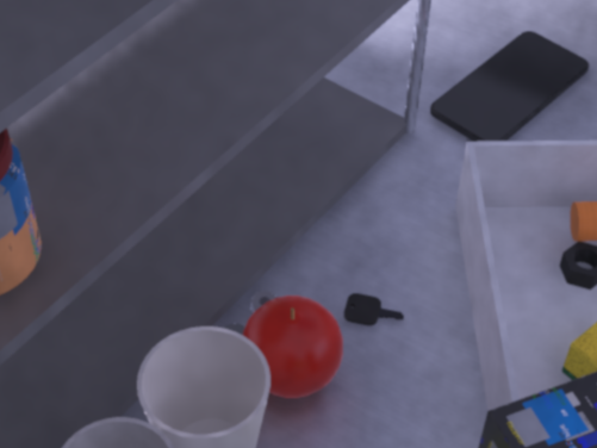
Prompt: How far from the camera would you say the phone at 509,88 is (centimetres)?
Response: 103.0

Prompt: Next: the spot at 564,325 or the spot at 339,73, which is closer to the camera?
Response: spot at 564,325

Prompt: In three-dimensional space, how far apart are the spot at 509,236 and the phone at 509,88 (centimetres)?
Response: 17.5

